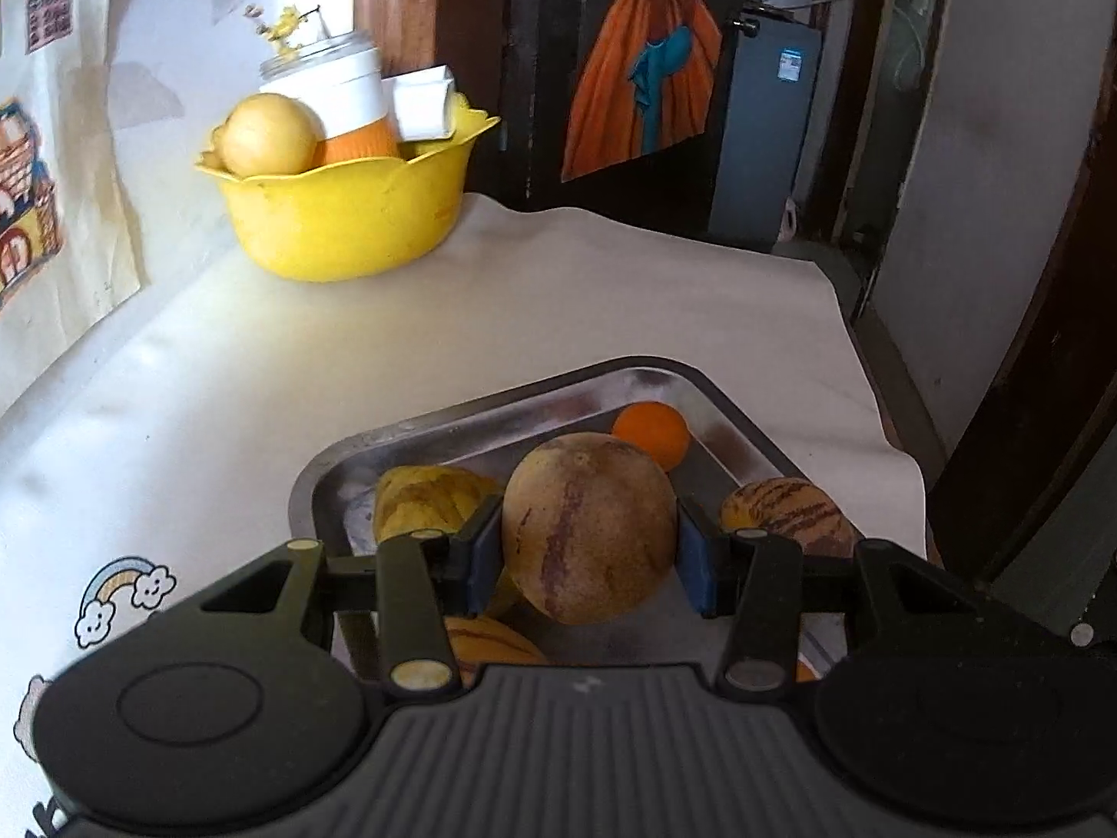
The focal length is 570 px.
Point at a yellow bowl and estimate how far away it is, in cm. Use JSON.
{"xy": [354, 218], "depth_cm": 31.1}
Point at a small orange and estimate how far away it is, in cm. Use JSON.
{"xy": [653, 427], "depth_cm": 23.9}
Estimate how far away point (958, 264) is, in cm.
105.6
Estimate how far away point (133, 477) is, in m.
0.211
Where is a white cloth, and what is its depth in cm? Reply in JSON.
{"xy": [162, 478], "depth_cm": 21.5}
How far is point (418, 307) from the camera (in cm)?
34.8
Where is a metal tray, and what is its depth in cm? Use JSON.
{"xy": [491, 433], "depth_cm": 25.8}
